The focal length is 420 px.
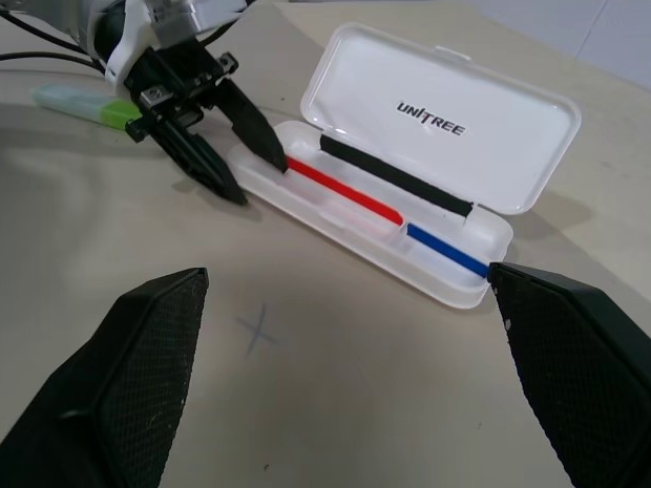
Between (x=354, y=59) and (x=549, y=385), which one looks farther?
(x=354, y=59)

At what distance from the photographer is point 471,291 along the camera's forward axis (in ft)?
0.803

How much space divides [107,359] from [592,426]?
0.075m

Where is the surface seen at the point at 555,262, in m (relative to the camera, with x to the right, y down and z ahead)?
(0.171, 0.014, 0.308)

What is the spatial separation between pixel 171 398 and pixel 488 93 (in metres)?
0.287

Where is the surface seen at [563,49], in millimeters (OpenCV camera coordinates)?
(418, -342, 730)

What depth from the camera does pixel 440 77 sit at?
30.1 centimetres

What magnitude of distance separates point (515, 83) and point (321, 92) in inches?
5.57

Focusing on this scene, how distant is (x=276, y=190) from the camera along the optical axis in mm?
298

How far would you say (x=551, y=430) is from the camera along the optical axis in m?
0.075

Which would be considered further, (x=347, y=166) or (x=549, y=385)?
(x=347, y=166)

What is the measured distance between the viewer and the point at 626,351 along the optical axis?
6.1 cm

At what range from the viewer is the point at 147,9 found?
9.10 inches

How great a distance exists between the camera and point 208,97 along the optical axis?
0.309 m

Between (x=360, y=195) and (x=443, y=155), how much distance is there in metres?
0.066

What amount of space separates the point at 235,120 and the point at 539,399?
0.290 meters

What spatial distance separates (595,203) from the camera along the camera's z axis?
1.267ft

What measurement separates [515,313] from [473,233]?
216 millimetres

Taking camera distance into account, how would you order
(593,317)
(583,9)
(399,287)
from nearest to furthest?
(593,317) → (399,287) → (583,9)

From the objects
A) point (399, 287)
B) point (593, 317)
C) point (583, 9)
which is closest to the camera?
point (593, 317)

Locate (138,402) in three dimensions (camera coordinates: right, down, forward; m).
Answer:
(-0.029, 0.025, 0.064)

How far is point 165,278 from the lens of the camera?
8.8 cm

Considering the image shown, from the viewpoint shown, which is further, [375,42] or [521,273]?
[375,42]
